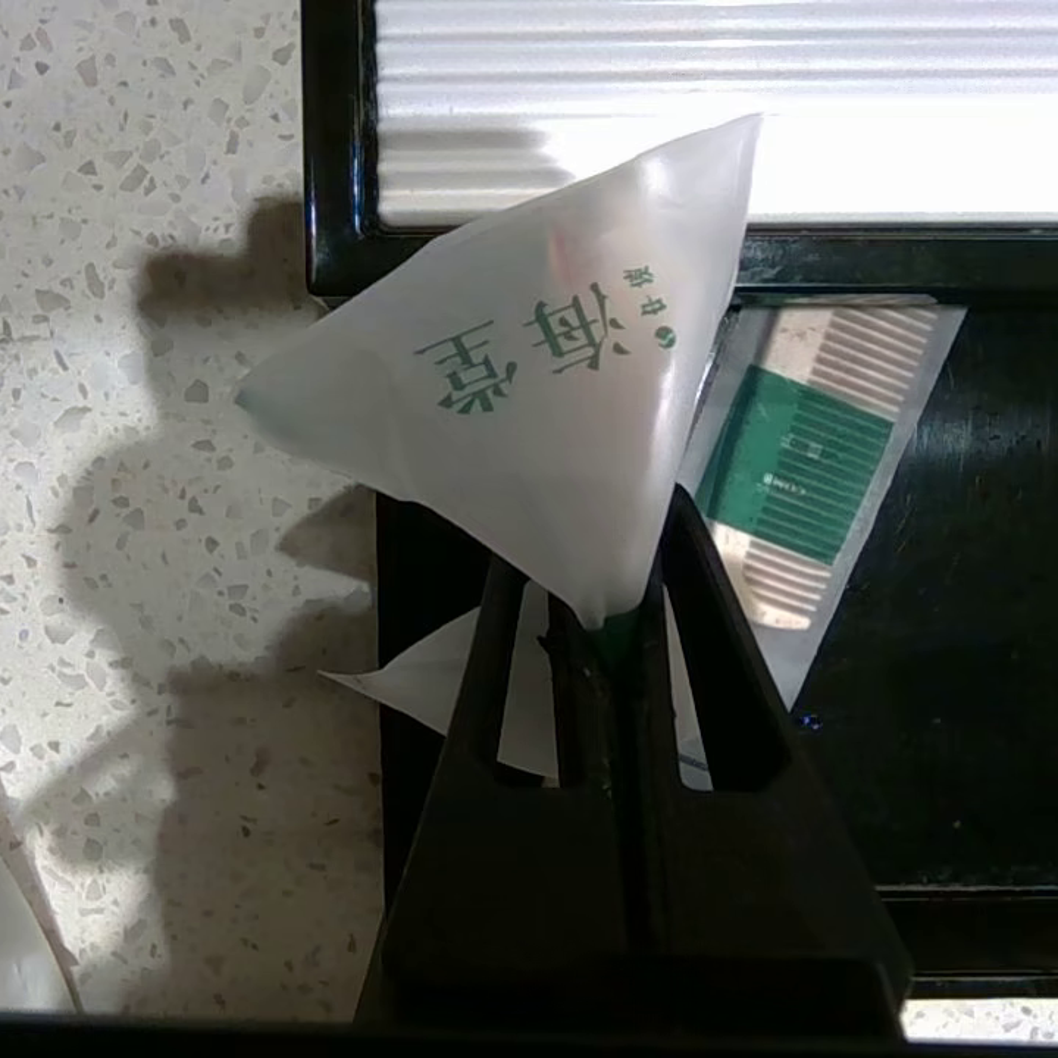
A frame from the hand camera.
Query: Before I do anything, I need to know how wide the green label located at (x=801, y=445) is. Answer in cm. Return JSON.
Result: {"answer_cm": 2.8}
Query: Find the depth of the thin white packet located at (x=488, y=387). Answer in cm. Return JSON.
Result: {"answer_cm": 9.9}
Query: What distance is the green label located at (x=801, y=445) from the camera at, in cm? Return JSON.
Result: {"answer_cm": 17.4}
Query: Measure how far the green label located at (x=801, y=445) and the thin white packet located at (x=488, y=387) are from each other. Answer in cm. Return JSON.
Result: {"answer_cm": 9.3}
